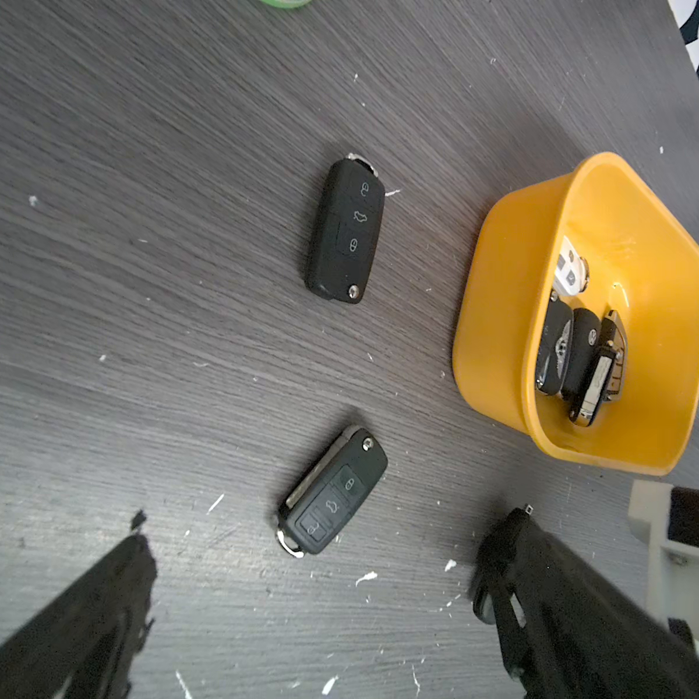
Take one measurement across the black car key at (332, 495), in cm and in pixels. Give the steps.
Real size ≈ 3.2 cm
Opposite edges: (307, 474), (353, 513)
Size in the image = √((353 - 307)² + (513 - 474)²) = 60 px
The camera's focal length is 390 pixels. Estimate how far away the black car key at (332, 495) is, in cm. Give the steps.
Depth = focal length · real size / size in the image = 390 · 3.2 / 60 = 20.8 cm
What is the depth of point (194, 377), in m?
0.175
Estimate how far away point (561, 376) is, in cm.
28.8
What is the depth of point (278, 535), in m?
0.199
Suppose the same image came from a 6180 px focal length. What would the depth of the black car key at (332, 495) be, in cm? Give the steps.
Depth = focal length · real size / size in the image = 6180 · 3.2 / 60 = 329.6 cm
